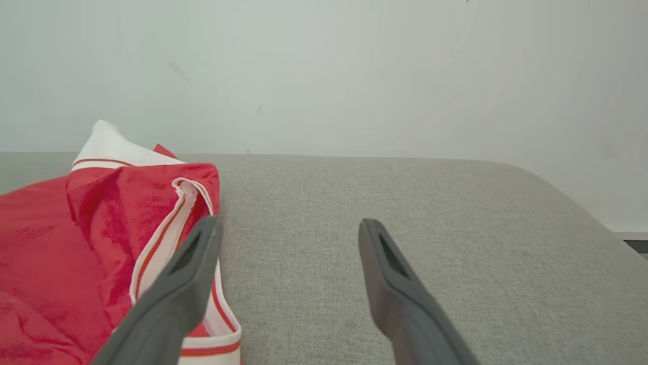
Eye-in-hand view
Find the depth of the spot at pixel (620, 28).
Maybe 26.0 in.
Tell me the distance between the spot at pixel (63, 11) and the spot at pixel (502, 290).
Somewhere around 31.8 in.
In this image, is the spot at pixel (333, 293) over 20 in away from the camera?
no
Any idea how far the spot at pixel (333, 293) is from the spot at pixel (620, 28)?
I'd say 30.0 in.
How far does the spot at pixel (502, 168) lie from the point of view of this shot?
It's roughly 19.7 in from the lens.
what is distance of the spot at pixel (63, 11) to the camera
Close to 23.7 in.
